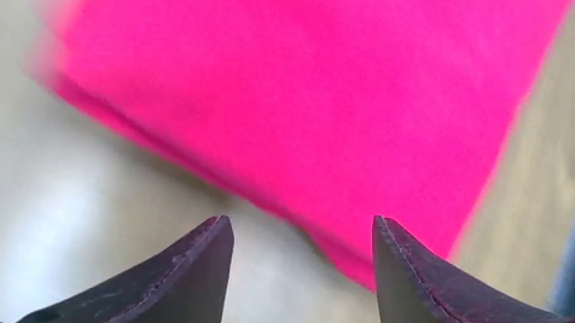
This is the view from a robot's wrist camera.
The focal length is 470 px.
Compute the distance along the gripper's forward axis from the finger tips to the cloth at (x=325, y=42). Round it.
11cm
